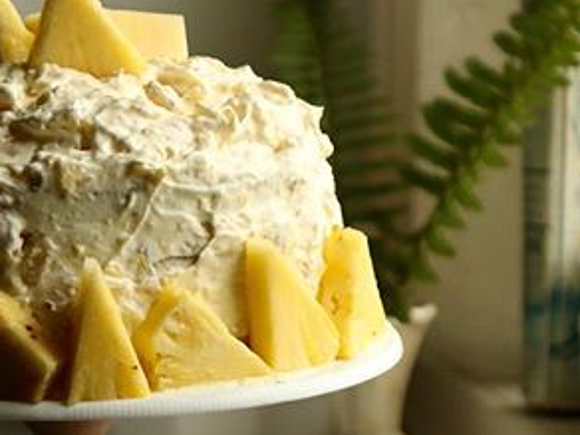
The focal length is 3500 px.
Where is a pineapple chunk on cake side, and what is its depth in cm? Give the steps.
Pixel: (102, 346)
Endpoints: (90, 261), (110, 398)
Span in pixels = sqrt((110 - 90)^2 + (398 - 261)^2) = 138 px
Actual span ≈ 5.2 cm
Distance = focal length * actual span / span in pixels = 3500 * 5.2 / 138 = 131.9 cm
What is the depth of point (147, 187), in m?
1.343
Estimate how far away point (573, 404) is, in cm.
168.2
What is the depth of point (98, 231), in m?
1.345
